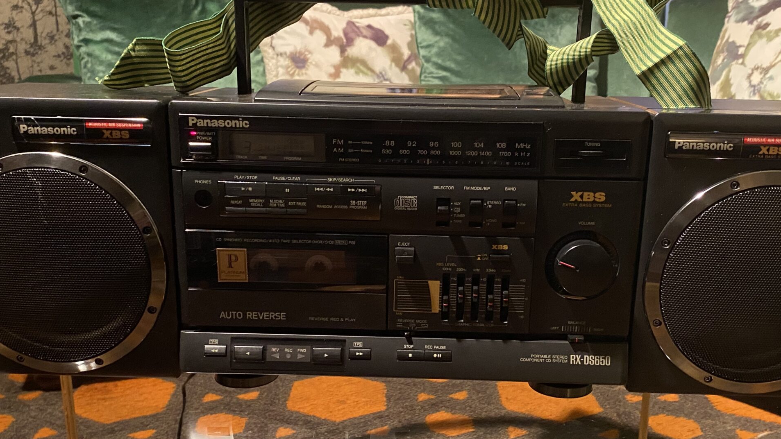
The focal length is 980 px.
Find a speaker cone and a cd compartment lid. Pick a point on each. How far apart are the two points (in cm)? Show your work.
Speaker cone: at (763, 281), depth ~ 62.4 cm
Cd compartment lid: at (406, 92), depth ~ 67.3 cm
Gap in the image plane ~ 26.1 cm
Depth gap = 67.3 - 62.4 = 4.9 cm
Total distance = sqrt(gap in the image plane**2 + depth gap**2) = sqrt(26.1**2 + 4.9**2) = 26.6 cm
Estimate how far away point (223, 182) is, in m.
0.630
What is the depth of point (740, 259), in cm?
62.5
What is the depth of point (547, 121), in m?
0.620
